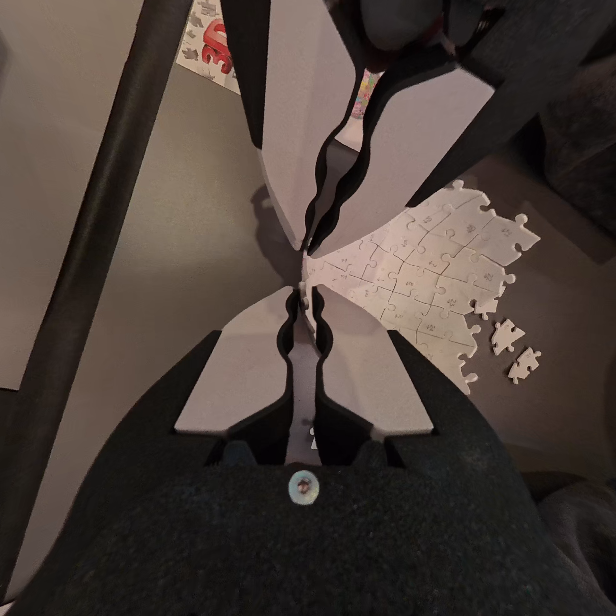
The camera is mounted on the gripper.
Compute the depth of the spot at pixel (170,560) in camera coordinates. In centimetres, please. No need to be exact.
4 cm
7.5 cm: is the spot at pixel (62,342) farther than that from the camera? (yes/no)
yes
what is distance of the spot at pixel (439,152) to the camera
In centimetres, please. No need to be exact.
8 cm
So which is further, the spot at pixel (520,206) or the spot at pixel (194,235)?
the spot at pixel (520,206)
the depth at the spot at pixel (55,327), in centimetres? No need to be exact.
16 cm
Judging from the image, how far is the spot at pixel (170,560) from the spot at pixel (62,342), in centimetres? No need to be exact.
17 cm
